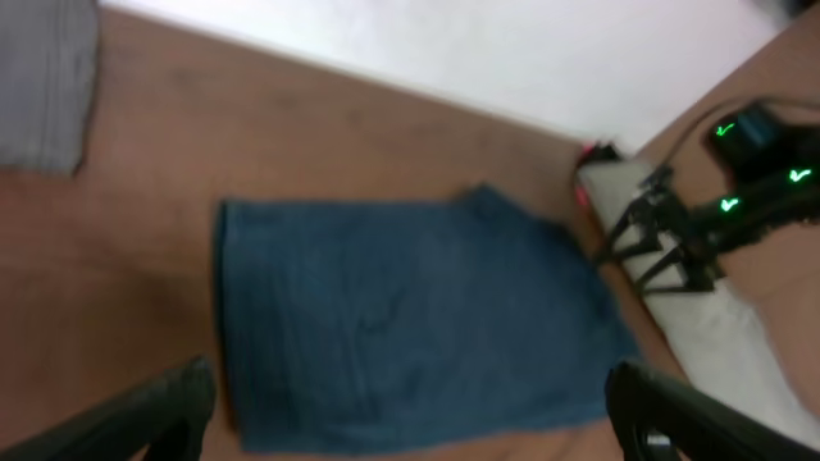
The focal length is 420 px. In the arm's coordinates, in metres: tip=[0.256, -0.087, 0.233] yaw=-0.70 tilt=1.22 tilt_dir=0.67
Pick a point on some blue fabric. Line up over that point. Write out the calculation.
Blue fabric: pixel (426, 332)
Going straight down, the gripper lands: below the image
Gap right in the image ≈ 0.151 m
Gap up in the image ≈ 0.158 m
Image right, in the arm's axes = (cos(yaw), sin(yaw)) = (cos(-0.70), sin(-0.70)) = (0.765, -0.644)
Image up, in the arm's axes = (-sin(yaw), cos(yaw)) = (0.644, 0.765)
Move = gap right × image right + gap up × image up = 0.151 × (0.765, -0.644) + 0.158 × (0.644, 0.765) = (0.217, 0.024) m
New position = tip + move = (0.256, -0.087) + (0.217, 0.024) = (0.473, -0.063) m
Distance to move = √(0.217² + 0.024²) = 0.218 m
Lined up to begin with (within 0.02 m)? 0.218 ≥ 0.02, so no
